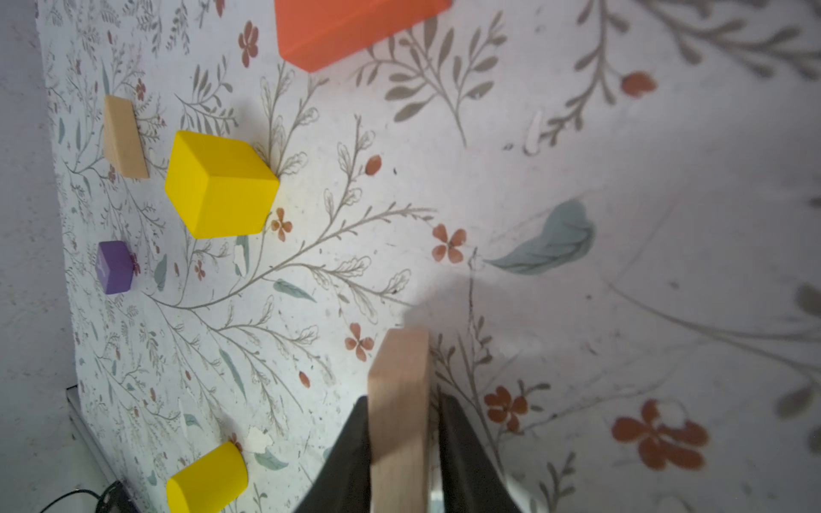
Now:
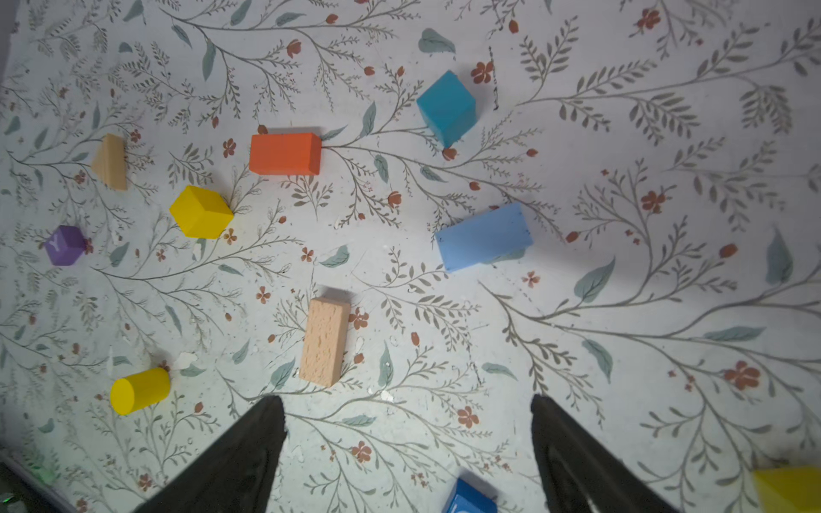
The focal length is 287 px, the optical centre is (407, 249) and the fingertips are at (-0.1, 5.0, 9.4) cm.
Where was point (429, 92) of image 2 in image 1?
out of view
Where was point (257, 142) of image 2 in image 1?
out of view
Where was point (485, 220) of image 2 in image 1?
out of view
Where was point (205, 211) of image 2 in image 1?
[212, 179]
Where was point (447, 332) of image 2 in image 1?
out of view
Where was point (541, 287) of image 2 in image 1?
out of view
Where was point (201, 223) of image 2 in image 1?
[210, 205]
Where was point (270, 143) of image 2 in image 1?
out of view
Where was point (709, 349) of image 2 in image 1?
out of view
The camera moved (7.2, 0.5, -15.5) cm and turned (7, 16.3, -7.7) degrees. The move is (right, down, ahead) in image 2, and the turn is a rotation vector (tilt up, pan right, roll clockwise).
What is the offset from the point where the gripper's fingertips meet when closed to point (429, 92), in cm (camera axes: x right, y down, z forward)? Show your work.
In image 1: out of view, so can't triangulate
Depth by eye ≈ 19.5 cm
Right of the camera ≈ 1.5 cm
Down from the camera ≈ -10.0 cm
From the fingertips = (right, down, depth) − fingertips = (1.5, -10.0, 19.5) − (-0.1, 5.0, 9.4) = (1.6, -15.0, 10.1) cm
Is that point where the fingertips would close? no
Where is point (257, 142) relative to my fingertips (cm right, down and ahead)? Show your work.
In image 1: out of view, so can't triangulate
Depth by eye ≈ 24.7 cm
Right of the camera ≈ -13.0 cm
Down from the camera ≈ -8.6 cm
From the fingertips = (right, down, depth) − fingertips = (-13.0, -8.6, 24.7) − (-0.1, 5.0, 9.4) = (-12.9, -13.6, 15.3) cm
Is that point where the fingertips would close? no
